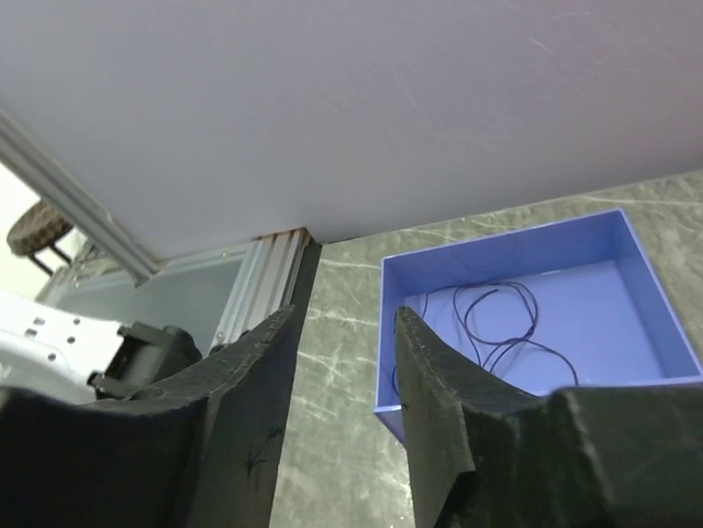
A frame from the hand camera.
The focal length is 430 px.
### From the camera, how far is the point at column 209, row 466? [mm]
approx. 64 mm

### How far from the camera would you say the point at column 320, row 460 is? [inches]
approx. 16.0 in

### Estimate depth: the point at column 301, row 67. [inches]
approx. 18.4 in

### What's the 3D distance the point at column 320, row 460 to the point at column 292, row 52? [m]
approx. 0.414 m

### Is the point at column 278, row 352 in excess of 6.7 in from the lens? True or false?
false

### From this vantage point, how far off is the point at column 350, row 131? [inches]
approx. 20.3 in

